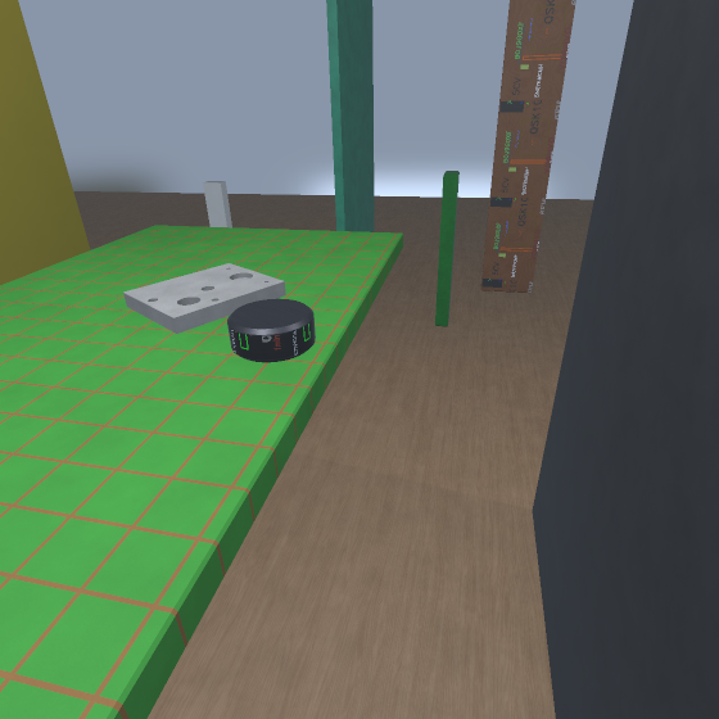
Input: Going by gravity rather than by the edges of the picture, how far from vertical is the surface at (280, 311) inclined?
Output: 90°
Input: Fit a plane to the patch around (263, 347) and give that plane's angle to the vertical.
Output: 0°
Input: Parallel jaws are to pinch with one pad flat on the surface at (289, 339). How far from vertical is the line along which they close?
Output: 90°
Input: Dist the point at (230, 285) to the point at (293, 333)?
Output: 19.0 cm
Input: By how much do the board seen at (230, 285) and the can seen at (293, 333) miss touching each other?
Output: 5.9 cm
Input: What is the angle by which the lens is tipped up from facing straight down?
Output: 62°
